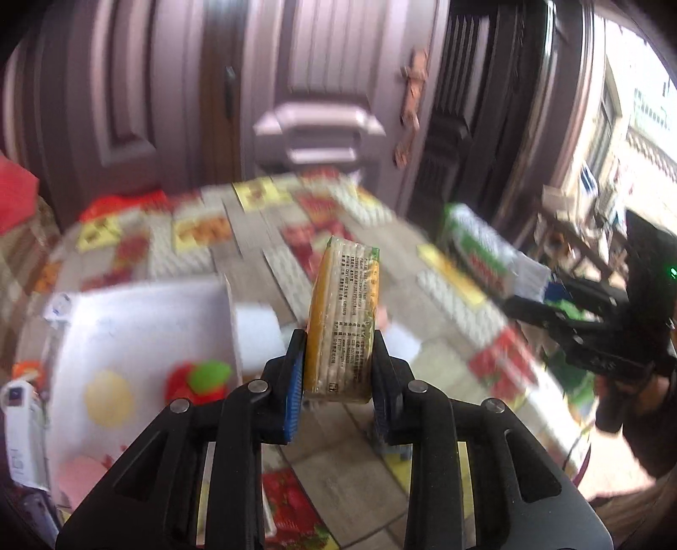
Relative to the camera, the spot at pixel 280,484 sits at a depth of 18.6 cm.
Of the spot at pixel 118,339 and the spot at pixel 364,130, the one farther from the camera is the spot at pixel 364,130.
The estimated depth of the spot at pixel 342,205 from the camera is 56.3 cm.
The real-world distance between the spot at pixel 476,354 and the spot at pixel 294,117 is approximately 85.0 cm.
